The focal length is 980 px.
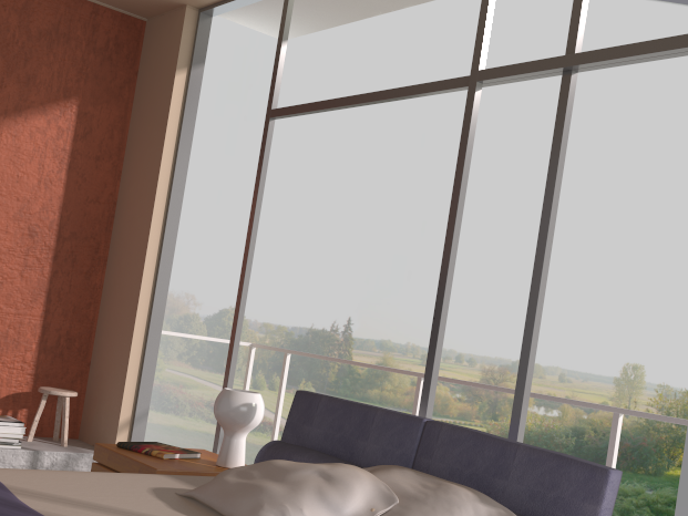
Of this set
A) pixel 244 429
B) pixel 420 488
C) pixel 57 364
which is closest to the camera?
pixel 420 488

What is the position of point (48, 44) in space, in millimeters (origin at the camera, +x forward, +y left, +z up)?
(6492, 1885, 1357)

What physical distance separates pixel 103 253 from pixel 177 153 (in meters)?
0.92

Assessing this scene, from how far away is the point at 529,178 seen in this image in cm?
2322

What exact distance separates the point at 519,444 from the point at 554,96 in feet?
69.5

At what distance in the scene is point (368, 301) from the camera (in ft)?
75.9

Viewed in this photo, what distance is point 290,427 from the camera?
410 centimetres

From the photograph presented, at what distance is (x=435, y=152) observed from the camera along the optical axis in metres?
23.4

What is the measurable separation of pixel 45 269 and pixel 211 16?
196 centimetres

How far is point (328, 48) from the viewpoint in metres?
23.7

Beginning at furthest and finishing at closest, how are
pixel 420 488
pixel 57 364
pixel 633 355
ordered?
pixel 633 355 → pixel 57 364 → pixel 420 488

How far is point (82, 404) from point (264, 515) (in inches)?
158

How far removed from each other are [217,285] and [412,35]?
7505mm

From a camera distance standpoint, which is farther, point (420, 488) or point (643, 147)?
point (643, 147)

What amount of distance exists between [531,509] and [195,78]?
13.9 feet

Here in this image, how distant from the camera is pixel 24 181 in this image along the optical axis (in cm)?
641

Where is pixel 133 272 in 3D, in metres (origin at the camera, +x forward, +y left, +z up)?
(6.39, 1.35, -0.10)

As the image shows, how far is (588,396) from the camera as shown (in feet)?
74.4

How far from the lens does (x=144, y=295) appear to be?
247 inches

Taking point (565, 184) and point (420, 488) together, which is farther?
point (565, 184)

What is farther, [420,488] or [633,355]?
[633,355]

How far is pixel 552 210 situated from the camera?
381 centimetres

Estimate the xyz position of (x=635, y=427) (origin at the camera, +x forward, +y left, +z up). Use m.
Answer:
(22.56, -6.84, -3.99)
